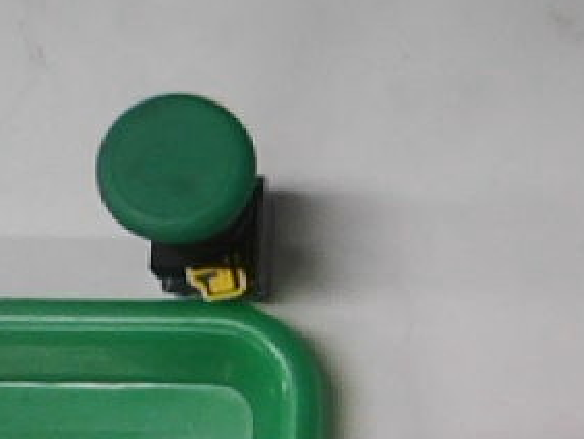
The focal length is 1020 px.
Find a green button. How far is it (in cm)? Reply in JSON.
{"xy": [177, 162], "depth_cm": 24.6}
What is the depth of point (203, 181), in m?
0.245
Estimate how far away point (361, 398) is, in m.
0.307
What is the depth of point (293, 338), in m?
0.287
